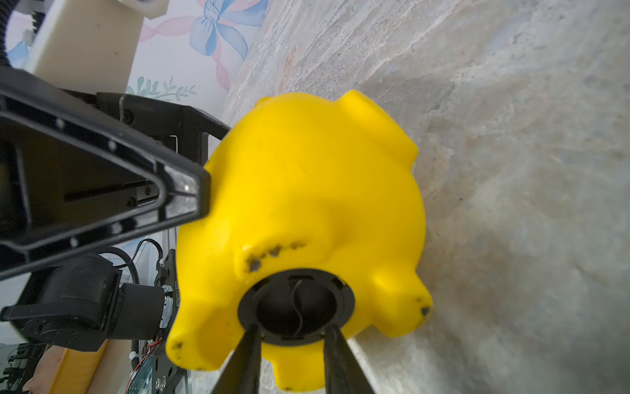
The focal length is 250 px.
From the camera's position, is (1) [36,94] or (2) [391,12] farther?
(2) [391,12]

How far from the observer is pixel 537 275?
3.93 inches

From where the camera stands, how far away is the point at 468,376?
104 millimetres

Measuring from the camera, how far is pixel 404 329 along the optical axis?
98 millimetres

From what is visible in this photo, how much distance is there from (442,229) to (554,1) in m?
0.109

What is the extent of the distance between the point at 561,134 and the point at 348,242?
0.099 metres

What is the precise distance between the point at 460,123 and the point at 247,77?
0.369 meters

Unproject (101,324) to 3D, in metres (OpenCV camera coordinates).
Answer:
(-0.236, 0.132, 0.261)

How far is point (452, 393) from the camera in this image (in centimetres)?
10.5

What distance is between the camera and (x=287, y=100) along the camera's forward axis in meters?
0.089

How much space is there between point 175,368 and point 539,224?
12.51 inches

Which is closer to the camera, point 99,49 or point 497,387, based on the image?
point 497,387

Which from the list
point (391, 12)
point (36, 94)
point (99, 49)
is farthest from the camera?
point (391, 12)

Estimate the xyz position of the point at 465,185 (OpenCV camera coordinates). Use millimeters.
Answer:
(71, -5, 126)

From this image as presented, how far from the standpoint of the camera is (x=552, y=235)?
100mm

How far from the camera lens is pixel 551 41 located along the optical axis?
12.1 centimetres

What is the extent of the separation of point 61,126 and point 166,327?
0.310m

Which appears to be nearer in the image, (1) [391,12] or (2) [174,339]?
(2) [174,339]

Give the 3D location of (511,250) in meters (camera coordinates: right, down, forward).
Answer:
(0.077, 0.020, 0.107)

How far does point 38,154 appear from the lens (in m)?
0.077

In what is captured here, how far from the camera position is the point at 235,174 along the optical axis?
77 millimetres

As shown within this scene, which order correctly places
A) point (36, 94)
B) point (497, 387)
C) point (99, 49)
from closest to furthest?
point (36, 94) → point (497, 387) → point (99, 49)
